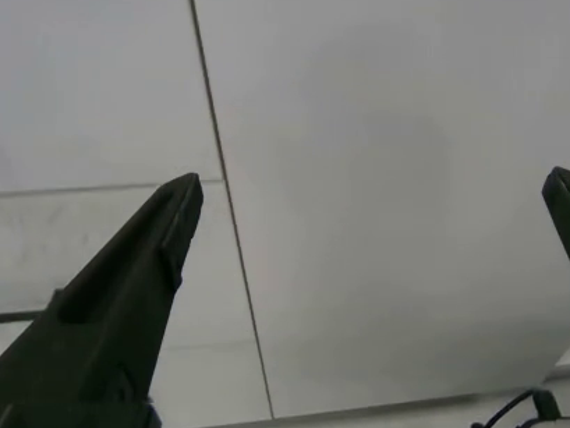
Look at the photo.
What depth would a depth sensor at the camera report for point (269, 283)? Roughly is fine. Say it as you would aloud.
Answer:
forty-one centimetres
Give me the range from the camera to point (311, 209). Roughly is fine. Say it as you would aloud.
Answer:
thirty-five centimetres
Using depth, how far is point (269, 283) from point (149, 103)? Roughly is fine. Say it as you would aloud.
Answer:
nineteen centimetres
